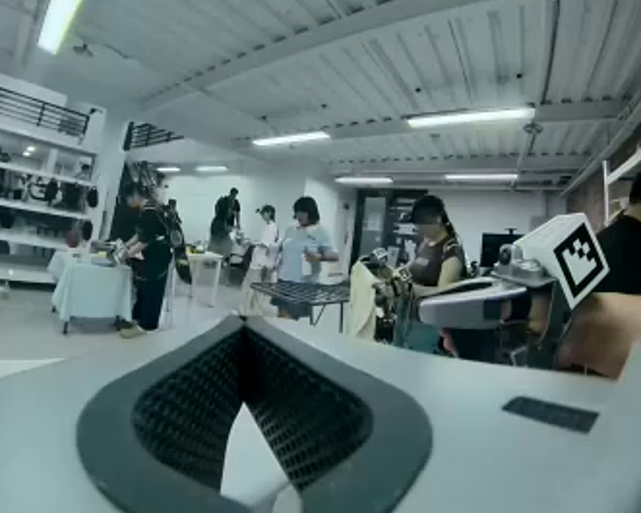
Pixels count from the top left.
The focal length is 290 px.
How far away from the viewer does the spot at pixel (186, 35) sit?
Approximately 1.96 meters.
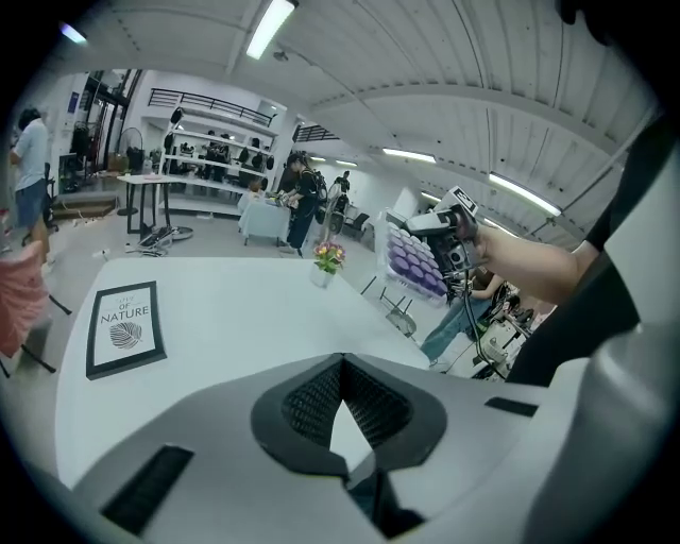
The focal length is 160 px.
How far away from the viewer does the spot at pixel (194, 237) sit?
Approximately 1.84 meters.
